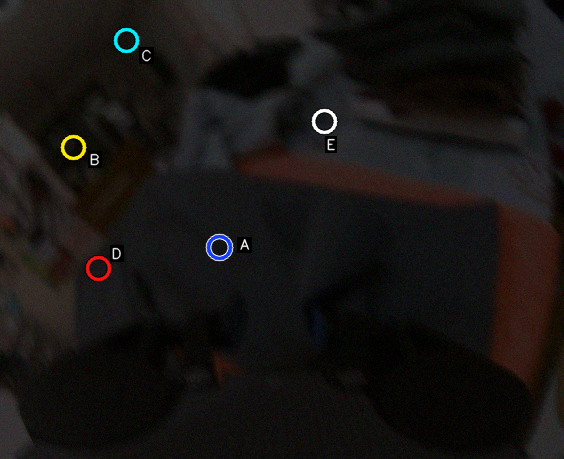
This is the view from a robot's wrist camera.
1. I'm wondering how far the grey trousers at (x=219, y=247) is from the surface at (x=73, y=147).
206.2 in.
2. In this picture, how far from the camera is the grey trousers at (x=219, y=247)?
12.9 in.
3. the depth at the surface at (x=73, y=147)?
142.1 in.
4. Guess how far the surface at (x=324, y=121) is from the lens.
17.8 in.
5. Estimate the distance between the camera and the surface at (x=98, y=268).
17.8 in.
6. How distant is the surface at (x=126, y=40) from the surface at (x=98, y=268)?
203.3 in.
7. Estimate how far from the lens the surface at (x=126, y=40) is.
124.5 in.
